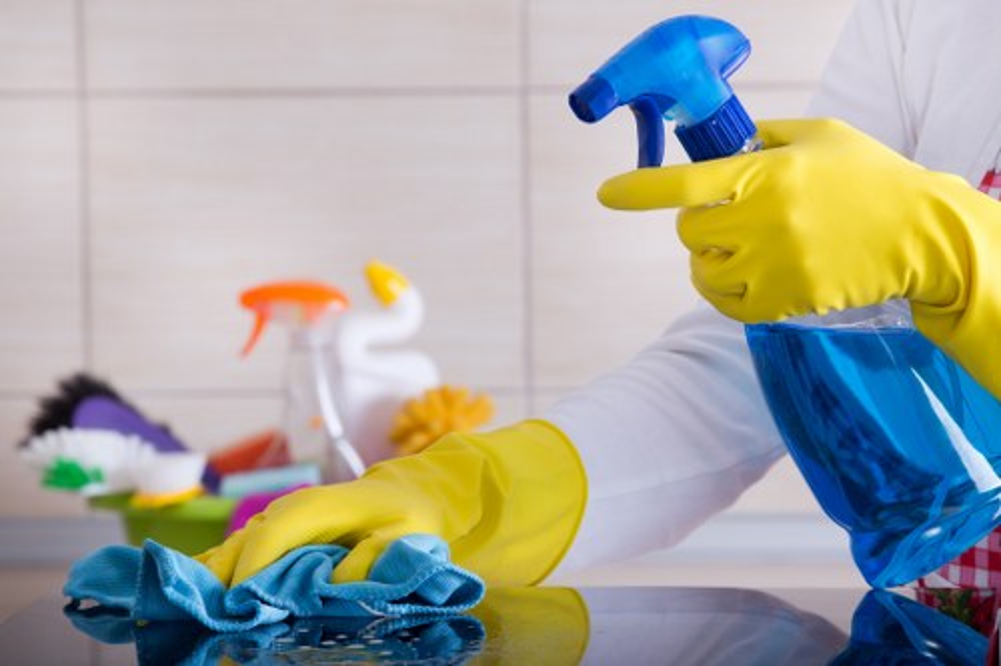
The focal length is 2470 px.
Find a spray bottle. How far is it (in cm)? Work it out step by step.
Location: (307, 373)
Edge pixels: (287, 283), (333, 481)
Span in pixels = √((333 − 287)² + (481 − 283)²) = 203 px
True span ≈ 21.3 cm
Distance from the camera = focal length × true span / span in pixels = 2470 × 21.3 / 203 = 259.2 cm
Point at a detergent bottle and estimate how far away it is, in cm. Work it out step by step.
Location: (381, 361)
Edge pixels: (367, 463), (393, 267)
Span in pixels = √((393 − 367)² + (463 − 267)²) = 198 px
True span ≈ 21.2 cm
Distance from the camera = focal length × true span / span in pixels = 2470 × 21.2 / 198 = 264.5 cm
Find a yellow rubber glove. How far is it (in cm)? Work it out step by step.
Location: (437, 497)
Edge pixels: (197, 557), (585, 485)
Span in pixels = √((585 − 197)² + (557 − 485)²) = 395 px
True span ≈ 23.4 cm
Distance from the camera = focal length × true span / span in pixels = 2470 × 23.4 / 395 = 146.3 cm
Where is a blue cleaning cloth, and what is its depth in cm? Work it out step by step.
Location: (275, 587)
Edge pixels: (63, 591), (483, 587)
Span in pixels = √((483 − 63)² + (591 − 587)²) = 420 px
True span ≈ 21.9 cm
Distance from the camera = focal length × true span / span in pixels = 2470 × 21.9 / 420 = 128.8 cm
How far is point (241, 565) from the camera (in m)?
1.326
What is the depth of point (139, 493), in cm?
239.2
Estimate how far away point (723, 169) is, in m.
1.244
